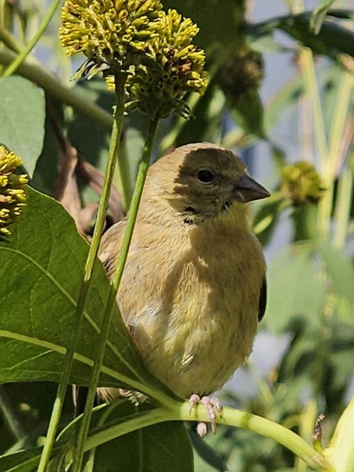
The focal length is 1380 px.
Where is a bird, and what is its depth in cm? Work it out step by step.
Position in the image: (192, 273)
Edges: (197, 143), (200, 435)
Size in the image = sqrt((200 - 197)^2 + (435 - 143)^2) = 292 px
Physical size: about 7.6 cm
Distance = focal length * physical size / size in the image = 1380 * 7.6 / 292 = 35.9 cm
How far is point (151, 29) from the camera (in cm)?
24.8
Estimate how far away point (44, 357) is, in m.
0.279
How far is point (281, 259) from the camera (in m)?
0.490
